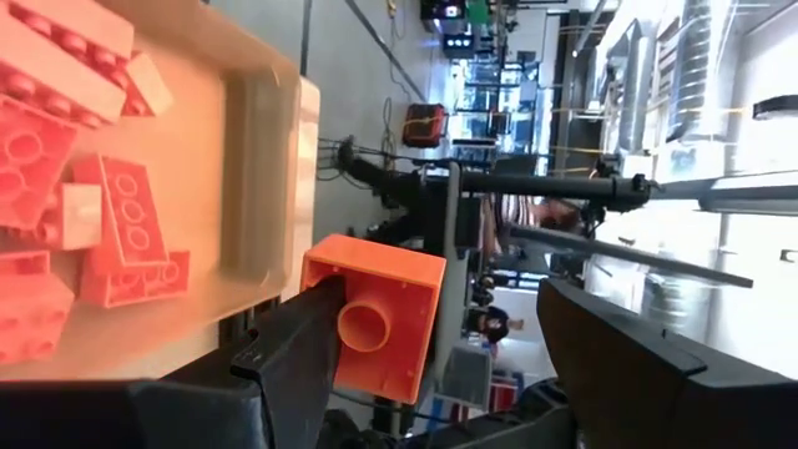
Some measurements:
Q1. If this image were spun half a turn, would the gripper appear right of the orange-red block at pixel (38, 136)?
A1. no

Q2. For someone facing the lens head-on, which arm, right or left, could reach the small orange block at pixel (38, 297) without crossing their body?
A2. right

